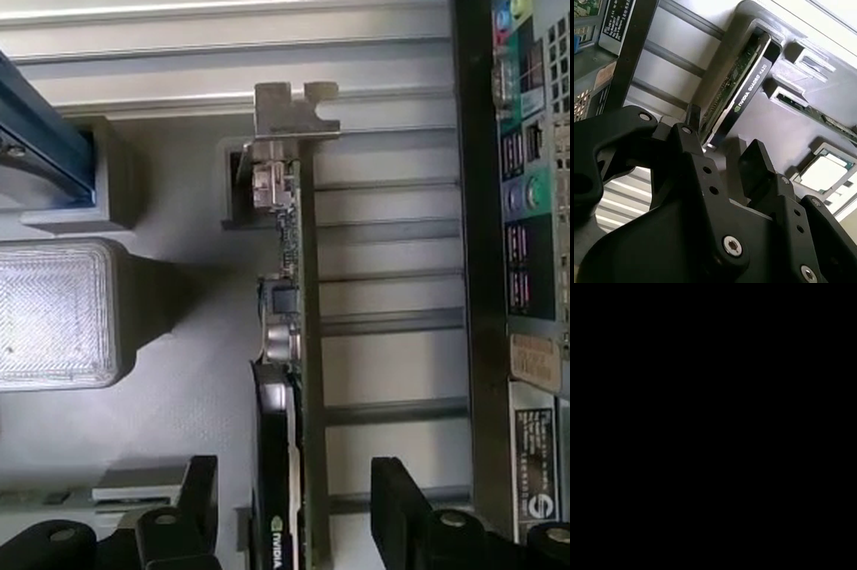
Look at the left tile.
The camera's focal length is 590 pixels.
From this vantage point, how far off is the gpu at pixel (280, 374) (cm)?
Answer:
18.0 cm
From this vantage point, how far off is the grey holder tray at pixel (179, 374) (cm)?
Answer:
24.6 cm
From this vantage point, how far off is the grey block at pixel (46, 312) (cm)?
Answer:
10.7 cm
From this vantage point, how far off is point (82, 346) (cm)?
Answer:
10.8 cm
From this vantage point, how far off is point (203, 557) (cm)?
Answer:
9.1 cm
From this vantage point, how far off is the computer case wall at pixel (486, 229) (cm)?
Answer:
23.7 cm
